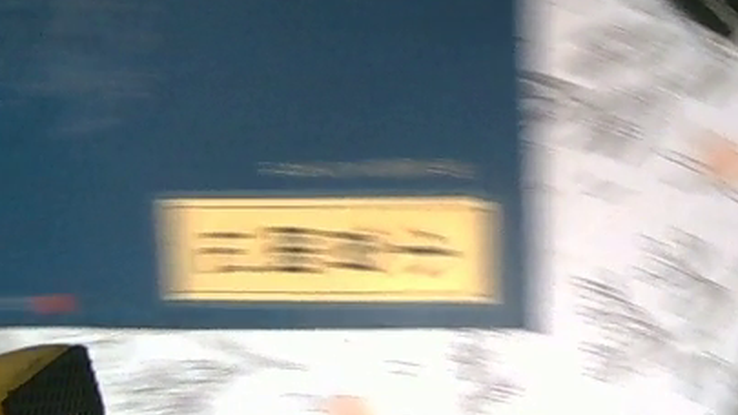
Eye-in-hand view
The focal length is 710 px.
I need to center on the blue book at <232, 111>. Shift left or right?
left

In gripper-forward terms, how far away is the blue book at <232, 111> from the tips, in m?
0.115 metres

